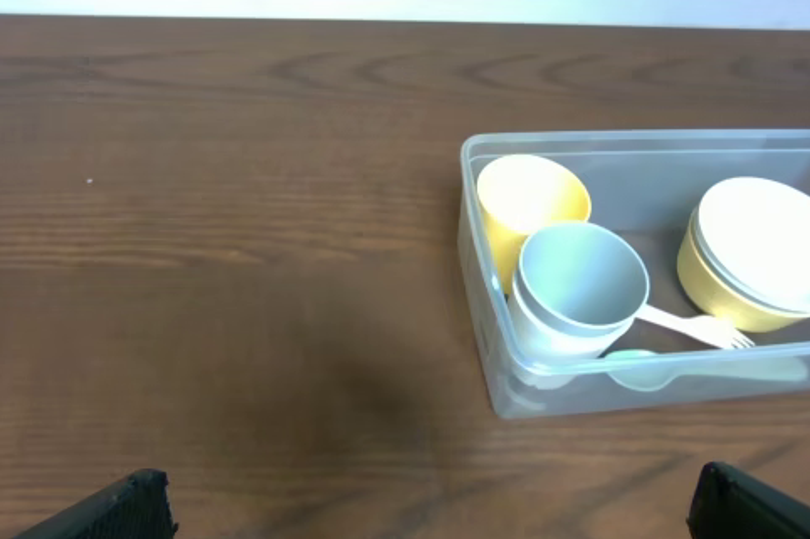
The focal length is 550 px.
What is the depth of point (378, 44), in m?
0.604
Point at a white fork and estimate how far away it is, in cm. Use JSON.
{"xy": [706, 328], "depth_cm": 41.3}
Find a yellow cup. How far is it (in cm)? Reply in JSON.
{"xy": [530, 192], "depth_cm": 39.8}
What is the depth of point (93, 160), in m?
0.473
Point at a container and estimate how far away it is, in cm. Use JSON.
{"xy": [646, 172], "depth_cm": 42.5}
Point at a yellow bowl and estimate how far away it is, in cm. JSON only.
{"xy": [755, 318], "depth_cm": 39.3}
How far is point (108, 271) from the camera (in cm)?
41.0
